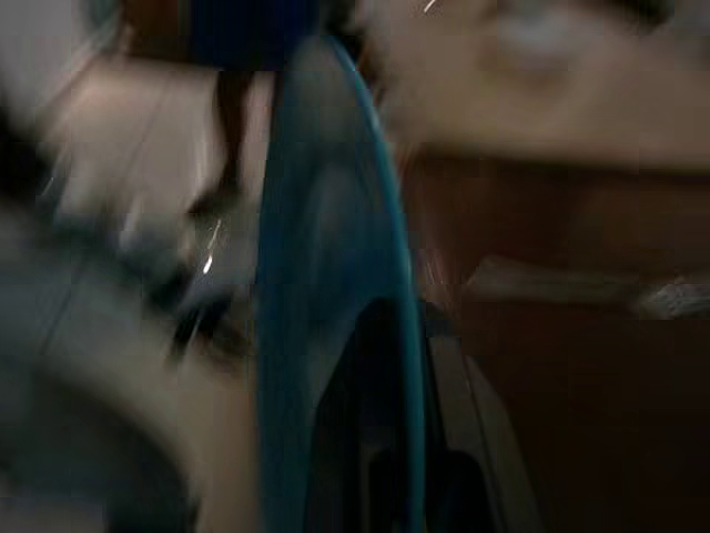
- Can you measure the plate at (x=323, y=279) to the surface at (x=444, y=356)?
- 0.078 meters.
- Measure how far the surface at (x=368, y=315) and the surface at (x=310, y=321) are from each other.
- 0.082 meters.
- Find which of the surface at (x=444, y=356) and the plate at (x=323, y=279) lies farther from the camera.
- The plate at (x=323, y=279).
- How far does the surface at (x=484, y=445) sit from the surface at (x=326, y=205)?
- 0.092 meters.
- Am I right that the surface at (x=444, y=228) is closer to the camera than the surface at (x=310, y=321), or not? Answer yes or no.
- No.
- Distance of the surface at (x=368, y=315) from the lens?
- 0.083 meters.
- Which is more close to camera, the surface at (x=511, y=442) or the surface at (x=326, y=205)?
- The surface at (x=511, y=442).
